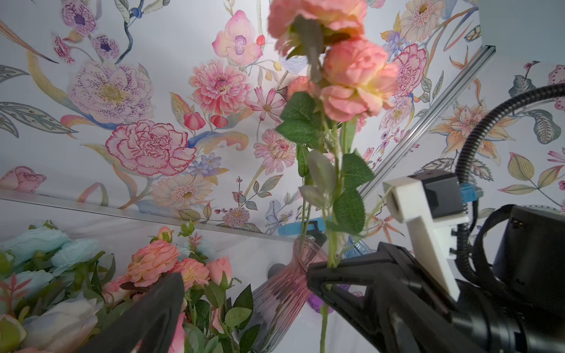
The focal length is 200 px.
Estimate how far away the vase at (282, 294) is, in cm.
36.4
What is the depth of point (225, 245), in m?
0.557
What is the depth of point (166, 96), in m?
0.386
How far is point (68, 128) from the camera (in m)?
0.351
